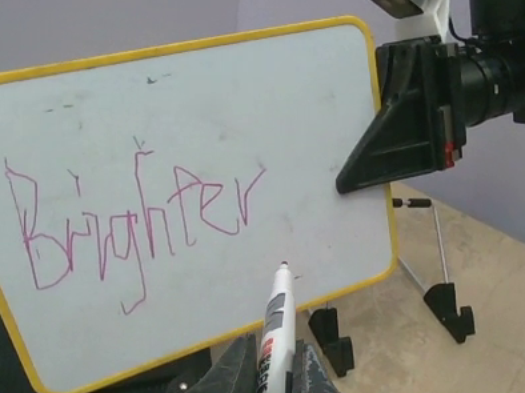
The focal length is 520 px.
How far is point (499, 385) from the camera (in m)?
0.528
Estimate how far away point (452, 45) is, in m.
0.375
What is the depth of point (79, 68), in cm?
30.6
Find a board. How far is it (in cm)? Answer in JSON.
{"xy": [133, 191], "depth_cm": 33.3}
